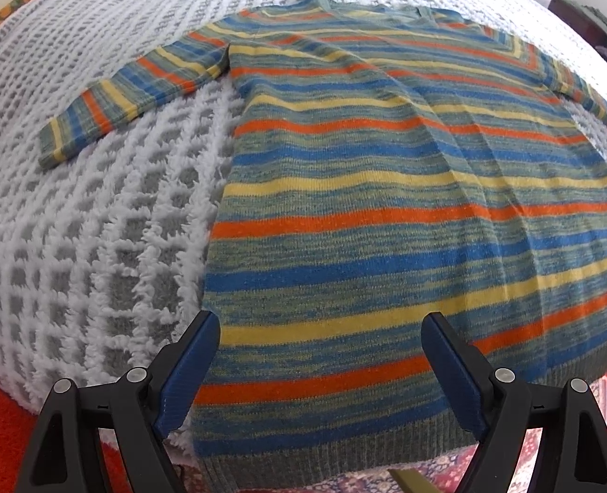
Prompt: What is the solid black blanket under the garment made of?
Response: The blanket isn't solid black; it's white and grey.

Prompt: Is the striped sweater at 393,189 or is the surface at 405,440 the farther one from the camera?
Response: the striped sweater at 393,189

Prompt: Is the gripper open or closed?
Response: Open

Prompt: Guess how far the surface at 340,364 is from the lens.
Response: about 121 mm

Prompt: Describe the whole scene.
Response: A long-sleeved knit top with blue, yellow, orange and grey-green stripes is spread flat on a textured white and grey blanket. Two dark gripper fingers reach in from the bottom of the view. Some bright red fabric shows at the lower left, and a patterned pinkish fabric is visible along the bottom edge.

